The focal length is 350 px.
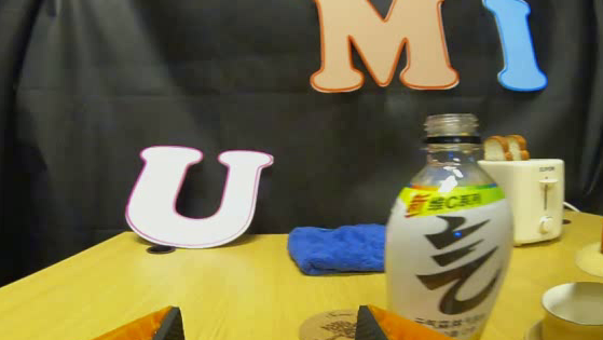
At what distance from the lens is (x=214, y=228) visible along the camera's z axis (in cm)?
64.0

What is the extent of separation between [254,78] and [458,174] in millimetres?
687

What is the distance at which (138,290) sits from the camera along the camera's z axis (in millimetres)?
380

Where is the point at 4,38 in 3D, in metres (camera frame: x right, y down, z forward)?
(-0.673, -0.344, 0.515)

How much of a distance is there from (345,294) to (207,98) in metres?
0.57

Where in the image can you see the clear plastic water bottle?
[449,242]

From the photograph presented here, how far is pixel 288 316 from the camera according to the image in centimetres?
33.2

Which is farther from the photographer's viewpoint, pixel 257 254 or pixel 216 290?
pixel 257 254

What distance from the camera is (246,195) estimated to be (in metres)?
0.70

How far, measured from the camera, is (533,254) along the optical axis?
1.486 ft

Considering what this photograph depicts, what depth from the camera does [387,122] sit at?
2.543 ft

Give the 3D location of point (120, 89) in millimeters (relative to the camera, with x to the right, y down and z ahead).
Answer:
(-426, -218, 715)

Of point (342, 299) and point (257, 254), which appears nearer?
point (342, 299)

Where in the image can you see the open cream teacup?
(587, 316)

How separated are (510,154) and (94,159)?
2.938ft

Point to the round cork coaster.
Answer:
(330,332)

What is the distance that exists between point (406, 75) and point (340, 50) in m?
0.17

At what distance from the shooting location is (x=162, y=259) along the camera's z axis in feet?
1.72

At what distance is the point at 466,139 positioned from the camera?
15.0 centimetres

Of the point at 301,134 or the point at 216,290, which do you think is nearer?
the point at 216,290
